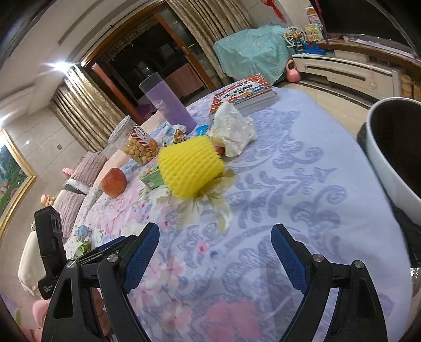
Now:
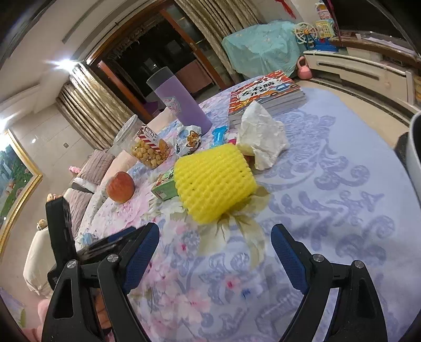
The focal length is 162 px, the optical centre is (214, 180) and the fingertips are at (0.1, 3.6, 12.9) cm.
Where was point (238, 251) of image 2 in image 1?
[209, 221]
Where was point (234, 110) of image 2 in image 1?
[215, 110]
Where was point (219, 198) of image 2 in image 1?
[192, 176]
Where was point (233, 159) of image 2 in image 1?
[204, 146]
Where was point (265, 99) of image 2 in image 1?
[241, 99]
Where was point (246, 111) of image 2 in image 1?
[219, 109]
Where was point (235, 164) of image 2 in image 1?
[205, 149]
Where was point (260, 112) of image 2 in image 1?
[230, 110]
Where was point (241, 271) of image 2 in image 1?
[211, 237]
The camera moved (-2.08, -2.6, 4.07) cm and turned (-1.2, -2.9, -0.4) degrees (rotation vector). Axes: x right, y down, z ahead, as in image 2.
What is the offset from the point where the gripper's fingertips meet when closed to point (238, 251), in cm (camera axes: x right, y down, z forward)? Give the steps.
Match in image 1: (209, 221)
Lens distortion: too large to triangulate
Estimated depth ≈ 15.0 cm
Right of the camera ≈ 2.4 cm
Down from the camera ≈ 7.0 cm
From the fingertips = (right, down, depth) − fingertips = (2.4, 7.0, 15.0) − (0.1, 3.6, 12.9) = (2.3, 3.4, 2.1) cm
Would closing now pinch that exact spot? no
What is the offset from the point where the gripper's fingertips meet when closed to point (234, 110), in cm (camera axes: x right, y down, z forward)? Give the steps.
Match in image 1: (215, 110)
Lens distortion: too large to triangulate
Estimated depth ≈ 30.5 cm
Right of the camera ≈ 4.2 cm
Down from the camera ≈ -14.2 cm
From the fingertips = (right, down, depth) − fingertips = (4.2, -14.2, 30.5) − (0.1, 3.6, 12.9) = (4.1, -17.8, 17.6) cm
Would closing now pinch that exact spot? no
